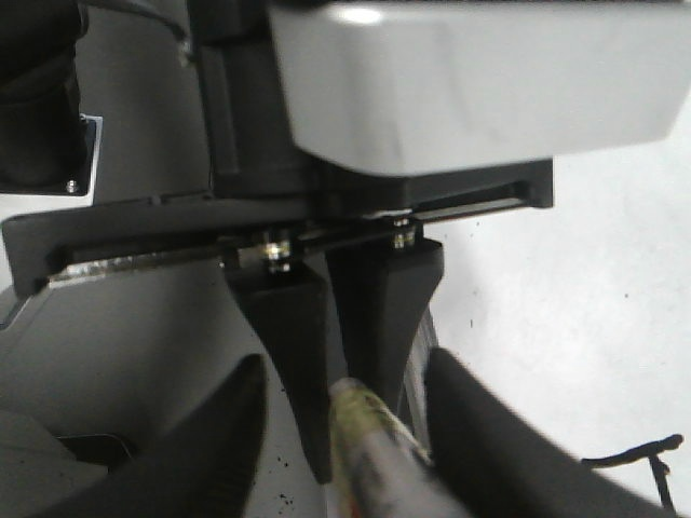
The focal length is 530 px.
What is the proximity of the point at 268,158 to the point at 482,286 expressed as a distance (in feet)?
0.64

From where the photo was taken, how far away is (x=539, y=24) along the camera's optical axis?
7.8 cm

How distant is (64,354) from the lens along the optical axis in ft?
2.94

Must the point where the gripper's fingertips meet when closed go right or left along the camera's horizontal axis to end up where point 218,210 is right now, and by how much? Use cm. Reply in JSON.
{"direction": "left", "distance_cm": 3.3}

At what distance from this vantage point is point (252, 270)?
151 mm

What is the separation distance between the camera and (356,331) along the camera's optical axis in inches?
6.17

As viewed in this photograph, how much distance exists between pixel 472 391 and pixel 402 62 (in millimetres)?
57

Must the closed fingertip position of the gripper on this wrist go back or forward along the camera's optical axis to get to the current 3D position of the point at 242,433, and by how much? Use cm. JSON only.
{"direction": "back", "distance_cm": 2.9}

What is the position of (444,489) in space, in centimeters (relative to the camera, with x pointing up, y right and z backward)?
(-3.9, 1.5, -8.7)

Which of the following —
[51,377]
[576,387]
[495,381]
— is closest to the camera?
[576,387]

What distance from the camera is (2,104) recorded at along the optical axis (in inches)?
13.10

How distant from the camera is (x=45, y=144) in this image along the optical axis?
0.38 m

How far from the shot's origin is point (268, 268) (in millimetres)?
151

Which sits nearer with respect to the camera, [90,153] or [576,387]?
[576,387]

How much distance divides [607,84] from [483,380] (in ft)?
0.71

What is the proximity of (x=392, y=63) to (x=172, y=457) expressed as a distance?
6.7cm

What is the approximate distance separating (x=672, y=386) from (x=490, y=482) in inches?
7.96

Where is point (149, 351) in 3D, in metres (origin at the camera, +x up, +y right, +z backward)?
(-0.188, -0.364, -0.966)

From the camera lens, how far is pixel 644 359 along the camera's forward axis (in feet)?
0.79

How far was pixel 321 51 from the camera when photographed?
9.0cm

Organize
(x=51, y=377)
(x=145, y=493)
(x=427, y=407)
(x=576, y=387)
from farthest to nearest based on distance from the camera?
(x=51, y=377), (x=576, y=387), (x=427, y=407), (x=145, y=493)

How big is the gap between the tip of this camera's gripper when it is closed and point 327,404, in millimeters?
46

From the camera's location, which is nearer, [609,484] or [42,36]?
[609,484]

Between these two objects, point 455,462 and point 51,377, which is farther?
point 51,377

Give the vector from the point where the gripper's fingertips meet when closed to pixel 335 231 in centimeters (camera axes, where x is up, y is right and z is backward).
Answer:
(3.7, -0.5, -3.5)

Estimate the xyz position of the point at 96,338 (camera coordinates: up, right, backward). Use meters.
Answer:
(-0.159, -0.444, -0.933)
